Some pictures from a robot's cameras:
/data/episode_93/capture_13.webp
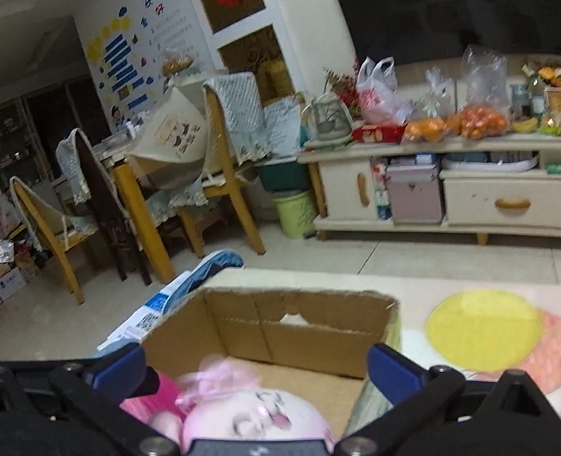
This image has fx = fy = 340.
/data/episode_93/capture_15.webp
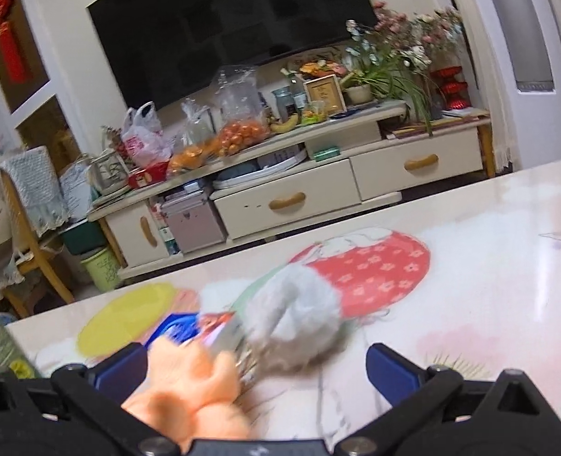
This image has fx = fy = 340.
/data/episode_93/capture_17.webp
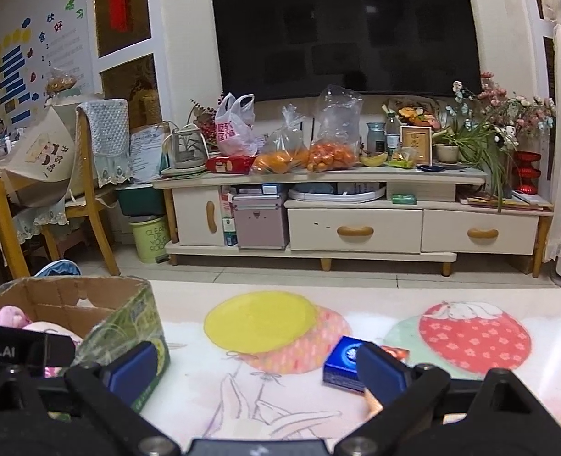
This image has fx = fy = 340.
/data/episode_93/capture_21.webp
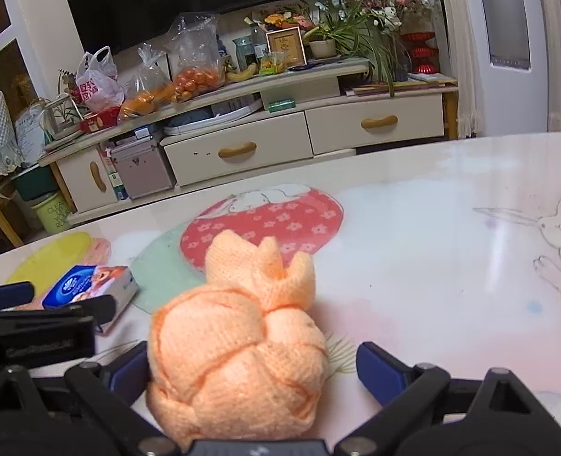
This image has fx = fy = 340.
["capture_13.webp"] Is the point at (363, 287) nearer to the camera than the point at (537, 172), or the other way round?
point at (363, 287)

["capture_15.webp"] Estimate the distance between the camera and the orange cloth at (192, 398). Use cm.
13.6

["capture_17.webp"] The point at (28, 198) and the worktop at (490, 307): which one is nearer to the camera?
worktop at (490, 307)

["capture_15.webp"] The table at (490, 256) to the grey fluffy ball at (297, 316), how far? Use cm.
15.8

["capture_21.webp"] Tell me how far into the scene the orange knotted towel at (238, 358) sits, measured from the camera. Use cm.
9.3

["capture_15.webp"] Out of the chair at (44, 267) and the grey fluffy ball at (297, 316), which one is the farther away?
chair

